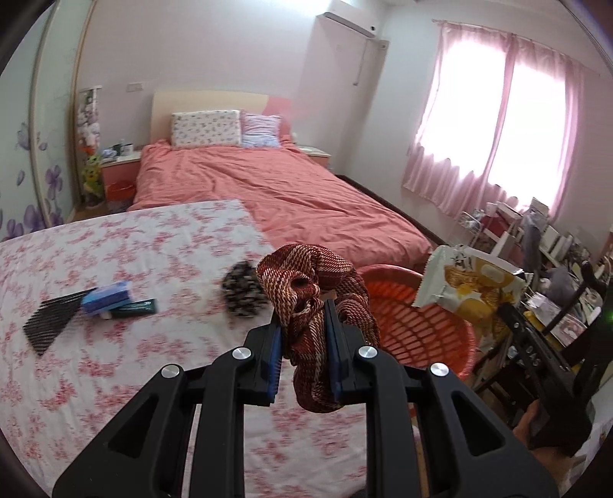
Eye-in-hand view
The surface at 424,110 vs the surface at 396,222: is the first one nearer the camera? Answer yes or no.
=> no
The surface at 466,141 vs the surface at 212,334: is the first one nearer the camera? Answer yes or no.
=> no
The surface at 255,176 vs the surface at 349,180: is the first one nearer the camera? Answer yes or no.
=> yes
